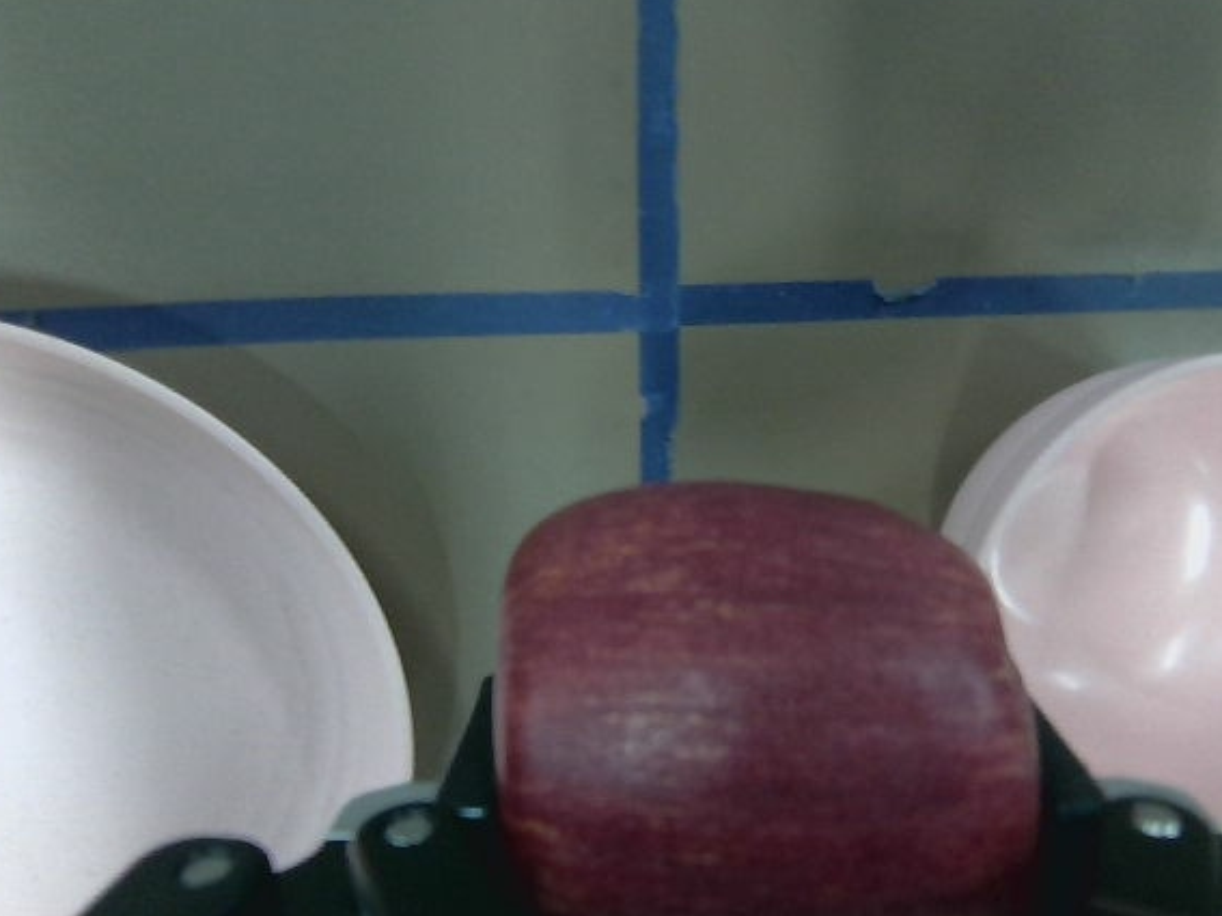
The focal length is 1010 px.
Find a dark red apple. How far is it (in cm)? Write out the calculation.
Location: (768, 746)
Endpoints: (498, 743), (1035, 743)
Size in pixels = 1035 − 498 = 537 px
Physical size ≈ 6.3 cm
Depth = focal length × physical size / size in pixels = 1010 × 6.3 / 537 = 11.8 cm
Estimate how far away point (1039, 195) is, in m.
0.249
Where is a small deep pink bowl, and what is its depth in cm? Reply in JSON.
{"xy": [1156, 520], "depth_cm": 26.5}
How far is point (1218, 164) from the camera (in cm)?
25.5
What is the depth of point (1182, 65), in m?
0.247
